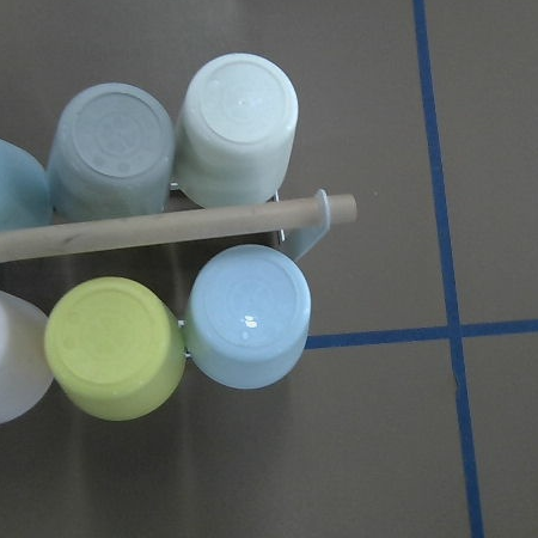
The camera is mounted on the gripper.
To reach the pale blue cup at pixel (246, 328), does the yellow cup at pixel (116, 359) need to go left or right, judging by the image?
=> Right.
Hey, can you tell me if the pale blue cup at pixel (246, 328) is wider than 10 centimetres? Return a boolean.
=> False
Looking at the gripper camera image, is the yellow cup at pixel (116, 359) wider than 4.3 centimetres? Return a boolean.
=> True
